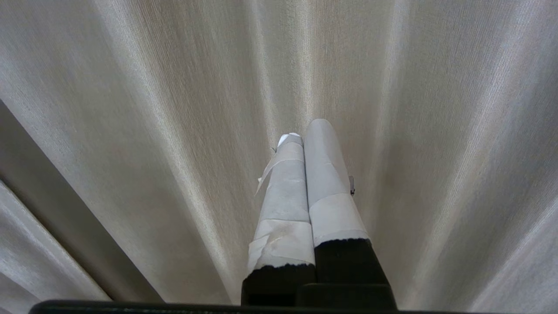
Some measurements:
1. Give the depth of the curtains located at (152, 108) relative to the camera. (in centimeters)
Roughly 23.5 centimeters.
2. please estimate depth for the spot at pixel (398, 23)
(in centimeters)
Close to 21.6 centimeters.
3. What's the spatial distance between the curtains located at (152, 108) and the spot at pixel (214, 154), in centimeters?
Straight line: 6.5 centimeters.
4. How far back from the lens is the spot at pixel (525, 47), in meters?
It's 0.193 meters away.
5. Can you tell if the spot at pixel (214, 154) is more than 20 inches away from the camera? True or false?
false
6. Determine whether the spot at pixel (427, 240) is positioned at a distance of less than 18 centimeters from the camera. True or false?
false
